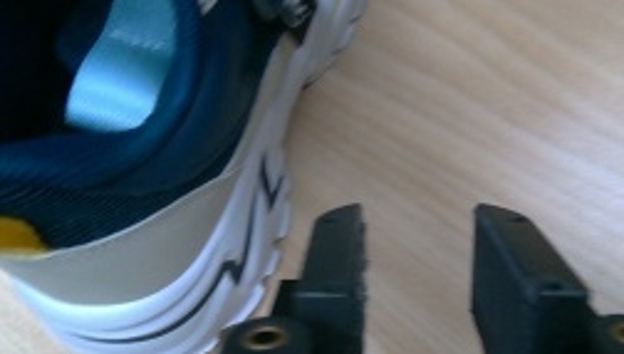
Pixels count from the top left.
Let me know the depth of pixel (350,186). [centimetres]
19.4 centimetres

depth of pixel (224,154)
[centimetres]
14.4 centimetres

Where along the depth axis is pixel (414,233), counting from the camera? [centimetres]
18.5 centimetres

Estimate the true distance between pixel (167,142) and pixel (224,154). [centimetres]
2.2 centimetres

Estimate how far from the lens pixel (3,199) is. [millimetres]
103 millimetres

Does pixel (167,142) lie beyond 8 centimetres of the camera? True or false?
true

